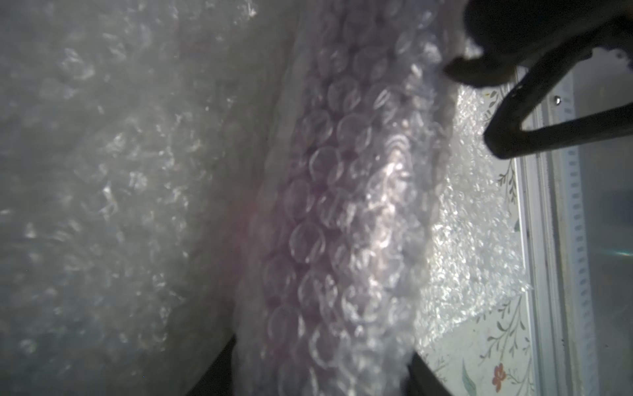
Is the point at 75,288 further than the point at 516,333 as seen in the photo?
No

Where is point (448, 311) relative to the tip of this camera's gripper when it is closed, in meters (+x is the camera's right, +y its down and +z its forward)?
(0.092, 0.023, 0.059)

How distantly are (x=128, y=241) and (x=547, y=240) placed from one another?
1.074ft

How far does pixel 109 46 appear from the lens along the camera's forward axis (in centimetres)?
8.2

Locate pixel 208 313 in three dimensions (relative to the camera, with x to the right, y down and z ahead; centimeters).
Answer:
(-4.5, 4.5, 9.3)

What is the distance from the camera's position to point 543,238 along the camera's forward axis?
214 mm

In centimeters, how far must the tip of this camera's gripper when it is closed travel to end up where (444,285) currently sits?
10.6

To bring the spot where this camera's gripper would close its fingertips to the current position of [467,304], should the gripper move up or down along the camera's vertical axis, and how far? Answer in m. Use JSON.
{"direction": "down", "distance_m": 0.023}

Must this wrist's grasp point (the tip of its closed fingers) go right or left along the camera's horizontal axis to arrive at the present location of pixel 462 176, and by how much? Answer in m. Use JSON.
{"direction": "right", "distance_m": 0.110}

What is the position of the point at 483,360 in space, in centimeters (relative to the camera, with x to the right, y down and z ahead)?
(12.7, 11.6, 16.8)

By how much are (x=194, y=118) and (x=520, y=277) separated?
0.886ft

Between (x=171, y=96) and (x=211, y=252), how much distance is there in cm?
6.2

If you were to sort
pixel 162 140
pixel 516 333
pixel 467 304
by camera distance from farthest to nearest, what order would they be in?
pixel 516 333 > pixel 467 304 > pixel 162 140

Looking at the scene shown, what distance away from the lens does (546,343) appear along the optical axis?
0.686 feet

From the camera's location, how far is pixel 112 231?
0.081m

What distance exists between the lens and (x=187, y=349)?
9.0cm

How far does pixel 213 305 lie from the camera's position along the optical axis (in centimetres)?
9.4

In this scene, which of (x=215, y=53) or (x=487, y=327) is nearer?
(x=215, y=53)

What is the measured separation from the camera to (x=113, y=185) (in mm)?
81

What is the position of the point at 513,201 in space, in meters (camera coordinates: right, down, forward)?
(0.174, 0.003, 0.196)

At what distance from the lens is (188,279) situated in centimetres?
9.0

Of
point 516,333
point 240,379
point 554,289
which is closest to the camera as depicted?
point 240,379

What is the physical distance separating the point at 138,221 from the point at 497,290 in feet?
0.798

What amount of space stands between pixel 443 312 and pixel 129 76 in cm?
20.8

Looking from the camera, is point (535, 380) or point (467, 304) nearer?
point (467, 304)

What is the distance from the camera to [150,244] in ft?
0.280

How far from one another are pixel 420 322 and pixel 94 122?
0.188 metres
